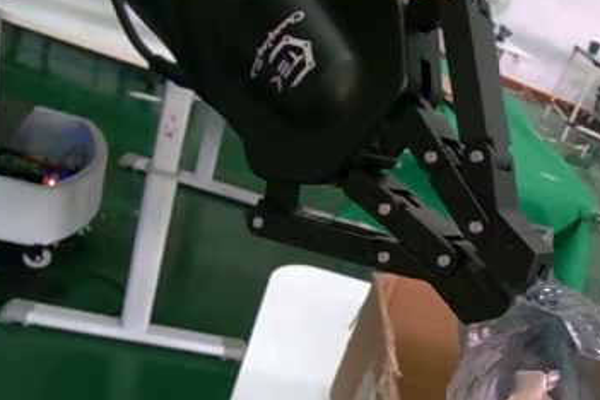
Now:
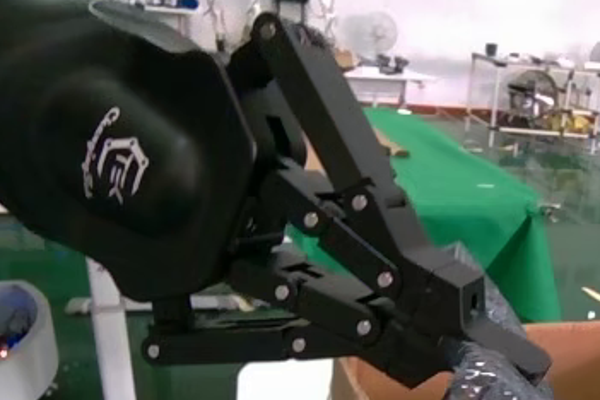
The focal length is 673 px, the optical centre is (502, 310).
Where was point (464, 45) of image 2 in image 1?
[569, 35]
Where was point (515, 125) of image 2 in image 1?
[592, 128]
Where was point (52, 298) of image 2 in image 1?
[112, 146]
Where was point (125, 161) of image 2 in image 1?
[295, 58]
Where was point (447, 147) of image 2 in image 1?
[524, 128]
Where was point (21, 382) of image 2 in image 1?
[60, 214]
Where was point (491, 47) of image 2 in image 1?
[595, 45]
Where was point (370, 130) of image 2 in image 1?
[502, 100]
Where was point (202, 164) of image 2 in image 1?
[356, 81]
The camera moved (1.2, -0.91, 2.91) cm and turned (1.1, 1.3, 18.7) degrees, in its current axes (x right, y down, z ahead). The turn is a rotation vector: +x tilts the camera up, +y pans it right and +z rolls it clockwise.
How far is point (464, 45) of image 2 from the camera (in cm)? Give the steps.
In image 1: (569, 35)
Lens distortion: small
Without the rotation = (569, 35) rotated by (-1.1, -1.3, -18.7) degrees = (465, 45)
Shift in x = 465 - 464 = 1 px, too small to triangulate
Depth by eye ≈ 575.4 cm
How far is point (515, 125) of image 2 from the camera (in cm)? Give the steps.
In image 1: (592, 128)
Lens distortion: small
Without the rotation = (592, 128) rotated by (-1.1, -1.3, -18.7) degrees = (516, 125)
Shift in x = 516 - 515 = 1 px, too small to triangulate
Depth by eye ≈ 584.7 cm
